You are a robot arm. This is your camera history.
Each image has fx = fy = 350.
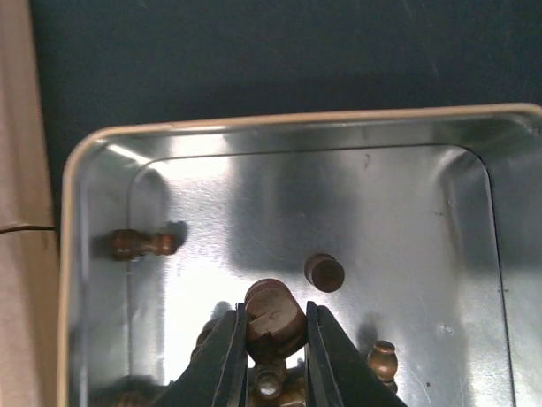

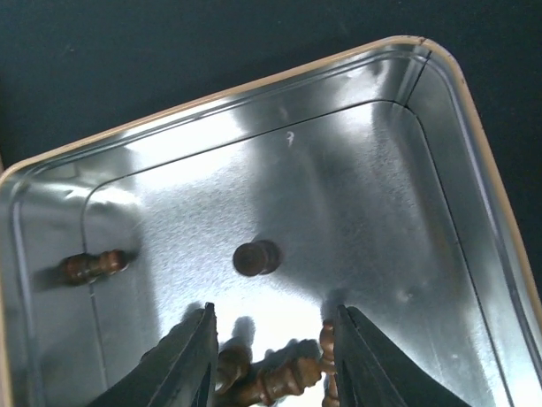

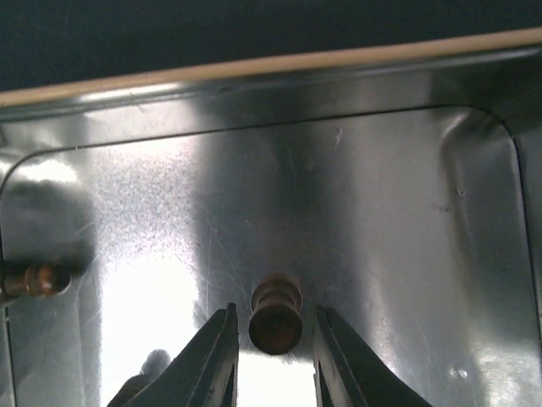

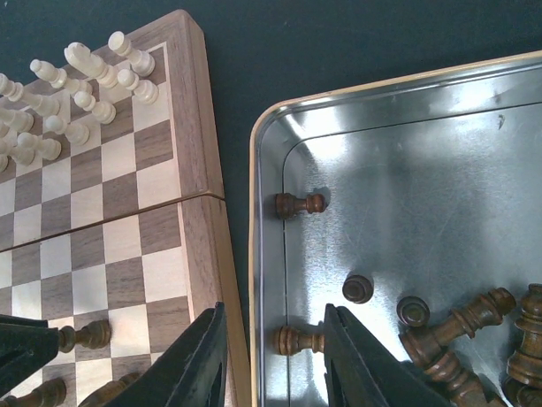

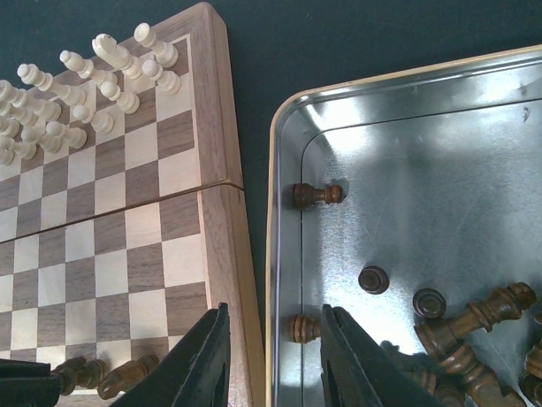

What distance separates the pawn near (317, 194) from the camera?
20.2 centimetres
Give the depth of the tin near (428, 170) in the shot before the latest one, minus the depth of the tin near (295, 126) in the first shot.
6.3 centimetres
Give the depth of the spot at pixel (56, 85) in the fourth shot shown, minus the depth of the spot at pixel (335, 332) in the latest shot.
17.1 centimetres
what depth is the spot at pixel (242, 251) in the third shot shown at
11.9 centimetres
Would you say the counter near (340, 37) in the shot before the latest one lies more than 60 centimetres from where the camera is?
No
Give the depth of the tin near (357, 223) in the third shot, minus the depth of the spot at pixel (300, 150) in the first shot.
-5.7 centimetres
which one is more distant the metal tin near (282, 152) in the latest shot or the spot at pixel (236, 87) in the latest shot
The spot at pixel (236, 87) in the latest shot
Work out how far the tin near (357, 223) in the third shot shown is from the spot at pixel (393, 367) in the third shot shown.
5.0 centimetres
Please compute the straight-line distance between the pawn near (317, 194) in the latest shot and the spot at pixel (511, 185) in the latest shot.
9.9 centimetres
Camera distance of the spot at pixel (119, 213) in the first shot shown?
16.6 centimetres
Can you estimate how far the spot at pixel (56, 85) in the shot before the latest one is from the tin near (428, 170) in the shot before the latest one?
25.7 centimetres
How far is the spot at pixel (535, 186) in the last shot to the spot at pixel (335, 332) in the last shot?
15.7 centimetres
